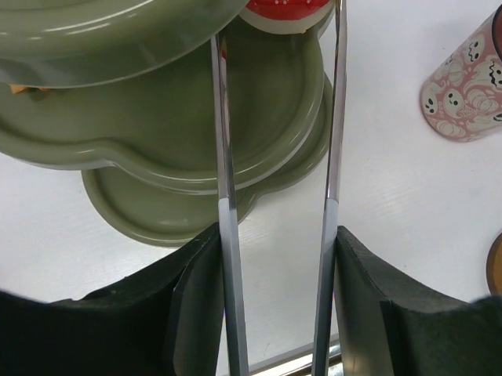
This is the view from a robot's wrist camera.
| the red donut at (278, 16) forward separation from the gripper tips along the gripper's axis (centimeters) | 9 |
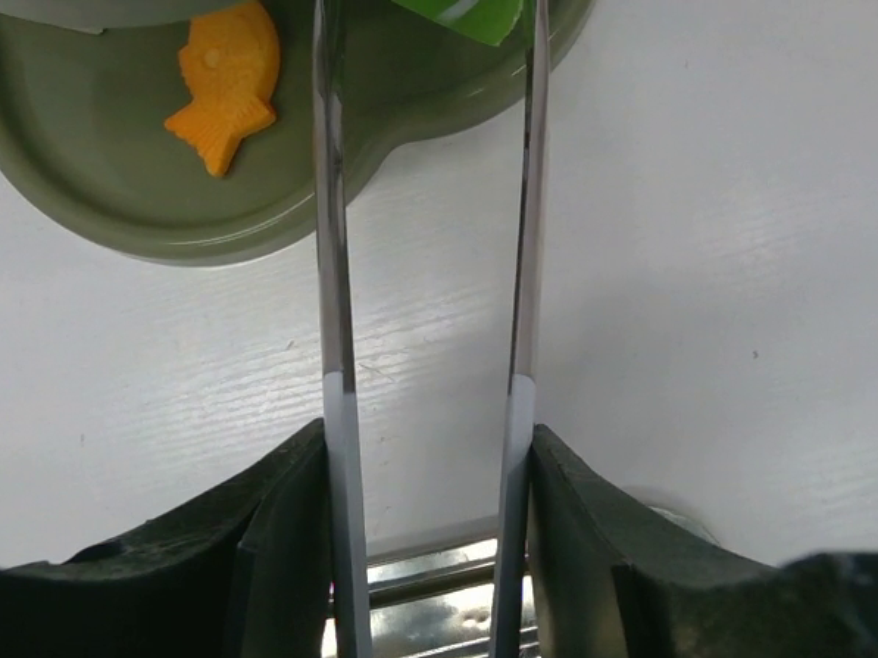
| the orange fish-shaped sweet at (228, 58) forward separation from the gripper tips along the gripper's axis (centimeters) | 14 |
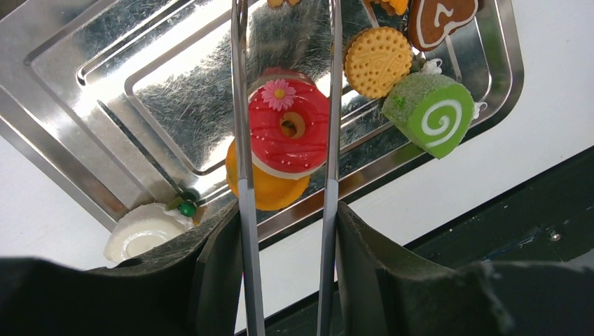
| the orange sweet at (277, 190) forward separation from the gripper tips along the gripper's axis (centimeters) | 4 |
